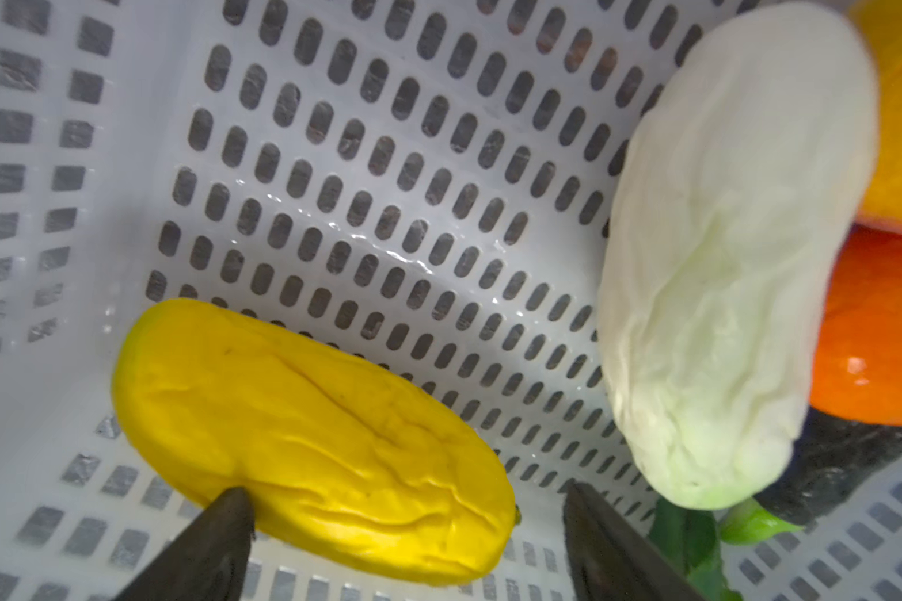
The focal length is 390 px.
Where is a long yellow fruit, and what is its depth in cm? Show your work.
Position in the image: (245, 406)
Edges: (115, 367), (513, 526)
Apparent size = √((513 − 115)² + (526 − 367)²) = 429 px
True size ≈ 10.7 cm
Depth = focal length × true size / apparent size = 390 × 10.7 / 429 = 9.7 cm
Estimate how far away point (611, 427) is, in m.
0.16
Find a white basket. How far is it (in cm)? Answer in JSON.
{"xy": [26, 90], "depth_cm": 8.1}
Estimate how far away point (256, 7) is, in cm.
10.0
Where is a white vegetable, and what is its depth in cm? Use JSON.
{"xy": [752, 154], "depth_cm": 7.7}
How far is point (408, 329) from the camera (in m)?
0.13
